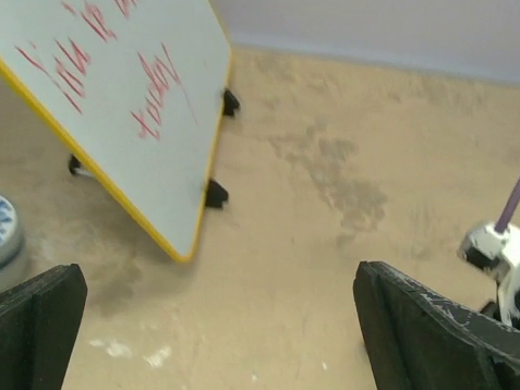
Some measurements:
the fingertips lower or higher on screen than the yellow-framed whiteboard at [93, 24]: lower
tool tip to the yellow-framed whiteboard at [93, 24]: 28.3cm
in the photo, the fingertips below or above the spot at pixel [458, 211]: below
